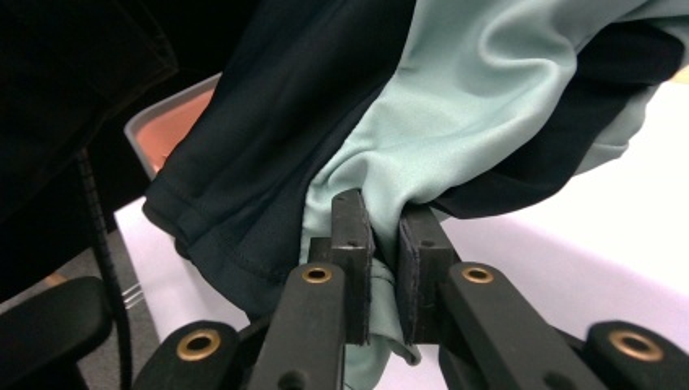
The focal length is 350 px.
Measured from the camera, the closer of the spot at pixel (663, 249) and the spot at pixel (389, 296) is the spot at pixel (389, 296).
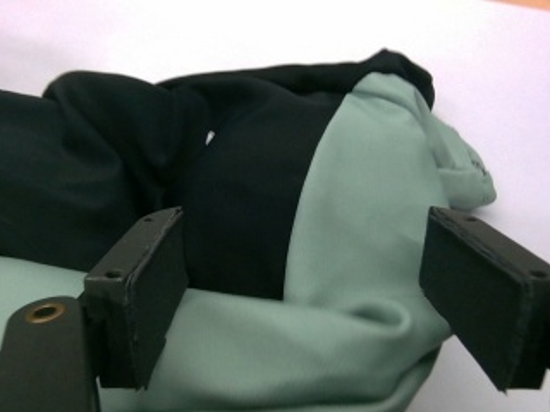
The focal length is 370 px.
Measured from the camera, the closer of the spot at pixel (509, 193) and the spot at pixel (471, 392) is the spot at pixel (471, 392).
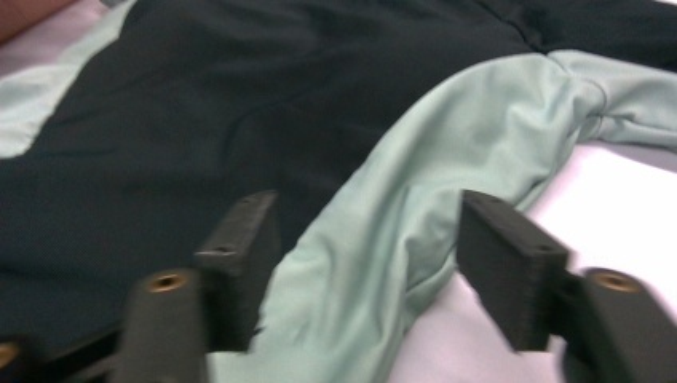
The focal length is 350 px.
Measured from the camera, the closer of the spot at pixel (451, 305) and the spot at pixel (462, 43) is the spot at pixel (451, 305).
